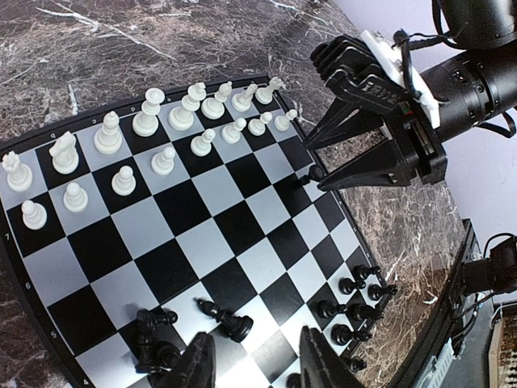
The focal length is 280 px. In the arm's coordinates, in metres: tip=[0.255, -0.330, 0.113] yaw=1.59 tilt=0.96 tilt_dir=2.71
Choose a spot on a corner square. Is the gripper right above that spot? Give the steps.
Corner square: at (81, 319)
Going straight down, the gripper lands at: (187, 327)
Offset right in the picture ≈ -0.066 m
Offset up in the picture ≈ -0.001 m
Picture right, in the arm's axes = (cos(yaw), sin(yaw)) = (cos(1.59), sin(1.59)) = (-0.019, 1.000)
Picture up, in the arm's axes = (-sin(yaw), cos(yaw)) = (-1.000, -0.019)
Move = offset right × picture right + offset up × picture up = -0.066 × (-0.019, 1.000) + (-0.001) × (-1.000, -0.019) = (0.002, -0.066) m
New position = tip + move = (0.255, -0.330) + (0.002, -0.066) = (0.257, -0.396) m
Distance to move = √(0.002² + (-0.066)²) = 0.066 m
Lined up (within 0.02 m)? 0.066 ≥ 0.02, so no
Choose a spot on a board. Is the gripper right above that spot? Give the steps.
Board: at (224, 230)
Going straight down, the gripper lands at: (187, 327)
Offset right in the picture ≈ 0.024 m
Offset up in the picture ≈ 0.068 m
Picture right, in the arm's axes = (cos(yaw), sin(yaw)) = (cos(1.59), sin(1.59)) = (-0.019, 1.000)
Picture up, in the arm's axes = (-sin(yaw), cos(yaw)) = (-1.000, -0.019)
Move = offset right × picture right + offset up × picture up = 0.024 × (-0.019, 1.000) + 0.068 × (-1.000, -0.019) = (-0.068, 0.023) m
New position = tip + move = (0.255, -0.330) + (-0.068, 0.023) = (0.187, -0.307) m
Distance to move = √((-0.068)² + 0.023²) = 0.072 m
Lined up (within 0.02 m)? 0.072 ≥ 0.02, so no
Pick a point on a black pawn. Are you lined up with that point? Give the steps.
Black pawn: at (376, 291)
Going straight down, the gripper lands at: (187, 327)
Offset right in the picture ≈ 0.183 m
Offset up in the picture ≈ 0.021 m
Picture right, in the arm's axes = (cos(yaw), sin(yaw)) = (cos(1.59), sin(1.59)) = (-0.019, 1.000)
Picture up, in the arm's axes = (-sin(yaw), cos(yaw)) = (-1.000, -0.019)
Move = offset right × picture right + offset up × picture up = 0.183 × (-0.019, 1.000) + 0.021 × (-1.000, -0.019) = (-0.024, 0.183) m
New position = tip + move = (0.255, -0.330) + (-0.024, 0.183) = (0.231, -0.147) m
Distance to move = √((-0.024)² + 0.183²) = 0.185 m
Lined up (within 0.02 m)? 0.185 ≥ 0.02, so no
